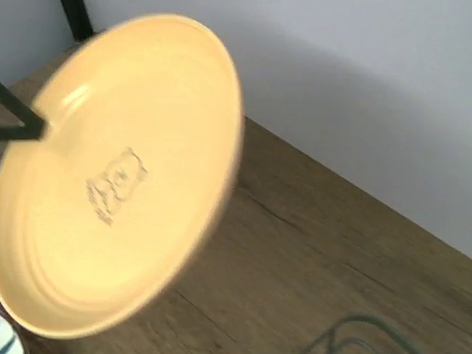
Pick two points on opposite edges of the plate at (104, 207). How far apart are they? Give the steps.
True span: about 18.8 cm
Edge pixels: (29, 329), (203, 26)
Span in pixels = sqrt((203 - 29)^2 + (329 - 26)^2) = 349 px
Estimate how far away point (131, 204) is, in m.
0.247
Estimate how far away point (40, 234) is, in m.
0.284
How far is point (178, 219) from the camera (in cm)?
22.2
